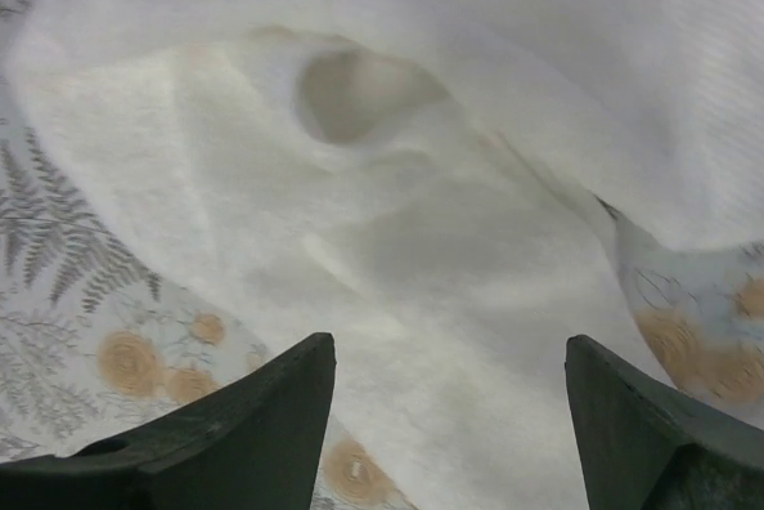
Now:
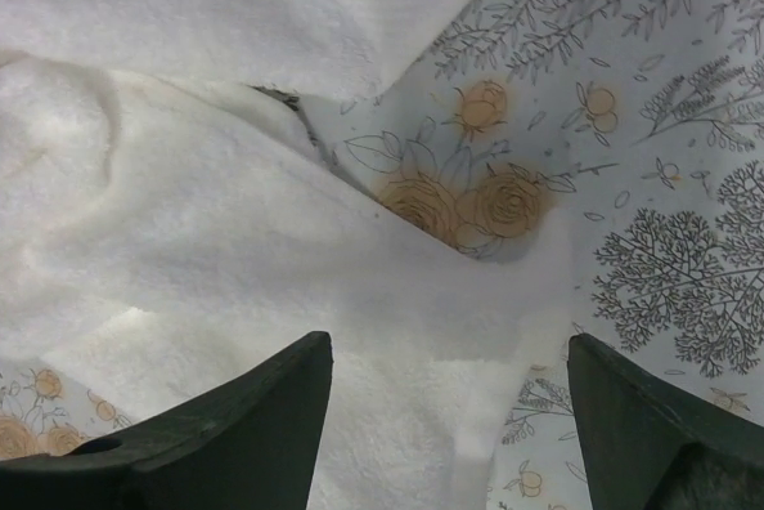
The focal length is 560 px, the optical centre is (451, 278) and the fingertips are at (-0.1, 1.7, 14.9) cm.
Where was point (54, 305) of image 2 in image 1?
[308, 286]
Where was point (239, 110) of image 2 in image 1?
[570, 204]
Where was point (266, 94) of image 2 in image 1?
[602, 204]
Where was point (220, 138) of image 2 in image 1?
[552, 223]
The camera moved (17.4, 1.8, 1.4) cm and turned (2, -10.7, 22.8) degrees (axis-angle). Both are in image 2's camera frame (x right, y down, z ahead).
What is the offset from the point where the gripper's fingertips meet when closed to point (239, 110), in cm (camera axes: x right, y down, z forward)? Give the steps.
Same point in image 1: (570, 204)
Lens distortion: small
Corrected for the turn = (570, 204) rotated by (-2, 10.7, -22.8) degrees = (644, 157)
Parallax in x = 644 - 239 = 405 px
Pixels from centre = 644 - 451 = 193 px
Depth = (focal length * move right - pixels from centre * move ahead) / parallax = (560 * 17.4 - 193 * 1.4) / 405 = (9744 - 270.2) / 405 = 9473.8 / 405 = 23.4 cm
Right of the camera = (x - centre x) * depth / focal length = (239 - 451) * 23.4 / 560 = -8.9 cm
Down from the camera = (y - centre y) * depth / focal length = (110 - 278) * 23.4 / 560 = -7.0 cm
Offset = (right, down, depth) - fingertips = (-8.9, -7.0, 23.4) - (-0.1, 1.7, 14.9) = (-8.8, -8.7, 8.5) cm
Between the fingers? no
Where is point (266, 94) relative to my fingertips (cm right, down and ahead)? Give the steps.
Same point in image 1: (602, 204)
Lens distortion: small
Corrected for the turn = (602, 204) rotated by (-2, 10.7, -22.8) degrees = (677, 142)
Parallax in x = 677 - 266 = 411 px
Pixels from centre = 677 - 451 = 226 px
Depth = (focal length * move right - pixels from centre * move ahead) / parallax = (560 * 17.4 - 226 * 1.4) / 411 = (9744 - 316.4) / 411 = 9427.6 / 411 = 22.9 cm
Right of the camera = (x - centre x) * depth / focal length = (266 - 451) * 22.9 / 560 = -7.6 cm
Down from the camera = (y - centre y) * depth / focal length = (94 - 278) * 22.9 / 560 = -7.5 cm
Offset = (right, down, depth) - fingertips = (-7.6, -7.5, 22.9) - (-0.1, 1.7, 14.9) = (-7.5, -9.2, 8.0) cm
Between the fingers? no
